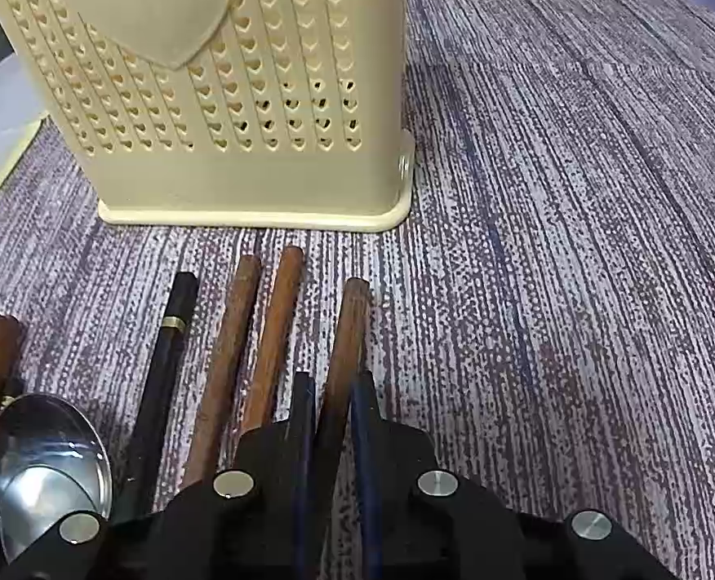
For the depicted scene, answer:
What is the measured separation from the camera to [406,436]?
0.098 meters

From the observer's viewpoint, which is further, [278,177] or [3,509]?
[278,177]

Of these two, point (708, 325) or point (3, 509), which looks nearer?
point (3, 509)

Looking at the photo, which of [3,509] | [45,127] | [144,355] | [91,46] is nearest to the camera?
[3,509]

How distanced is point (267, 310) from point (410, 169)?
78mm

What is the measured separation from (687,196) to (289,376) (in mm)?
176

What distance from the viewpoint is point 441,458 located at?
0.418 ft

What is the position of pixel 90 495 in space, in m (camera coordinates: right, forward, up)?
(-0.069, 0.110, -0.055)

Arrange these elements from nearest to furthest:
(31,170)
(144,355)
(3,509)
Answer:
(3,509)
(144,355)
(31,170)

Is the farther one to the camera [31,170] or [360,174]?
[31,170]

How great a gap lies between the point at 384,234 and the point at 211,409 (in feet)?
0.278

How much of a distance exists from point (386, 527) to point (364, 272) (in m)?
0.103

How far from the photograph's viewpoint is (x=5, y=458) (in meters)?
0.109

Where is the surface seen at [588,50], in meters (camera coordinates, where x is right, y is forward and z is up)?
(0.143, 0.257, 0.142)

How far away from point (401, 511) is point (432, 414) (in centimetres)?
5.8

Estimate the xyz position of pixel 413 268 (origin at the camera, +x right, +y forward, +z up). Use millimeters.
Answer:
(19, 167, 7)

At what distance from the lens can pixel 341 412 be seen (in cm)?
13.1

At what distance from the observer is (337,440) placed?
125 millimetres

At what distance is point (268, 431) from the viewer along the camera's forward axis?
0.324 feet

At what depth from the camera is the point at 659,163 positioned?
19.1 cm

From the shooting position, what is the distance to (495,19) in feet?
0.932

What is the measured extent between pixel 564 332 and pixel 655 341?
0.032 meters

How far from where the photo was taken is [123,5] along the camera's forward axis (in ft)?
0.371
